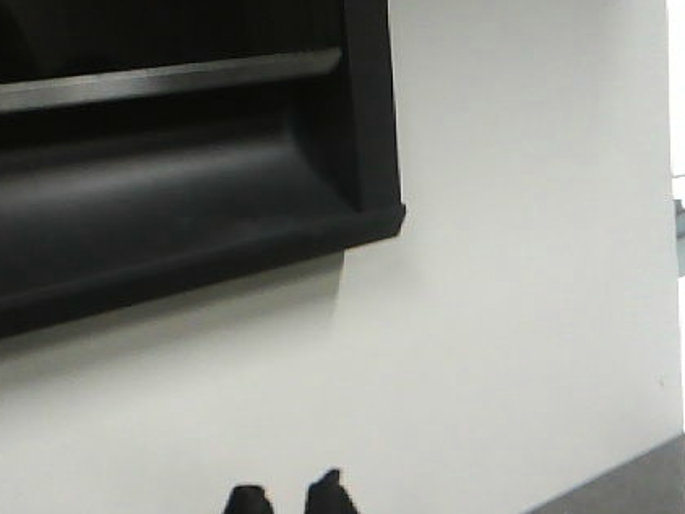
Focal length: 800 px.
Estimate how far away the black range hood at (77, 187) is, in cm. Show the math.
True size ≈ 14.7 cm
Edge pixels: (44, 50), (106, 308)
Apparent size = √((106 - 44)² + (308 - 50)²) = 265 px
Distance = focal length × true size / apparent size = 800 × 14.7 / 265 = 44.4 cm
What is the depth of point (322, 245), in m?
0.514
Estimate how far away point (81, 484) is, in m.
0.516
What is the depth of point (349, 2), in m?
0.487
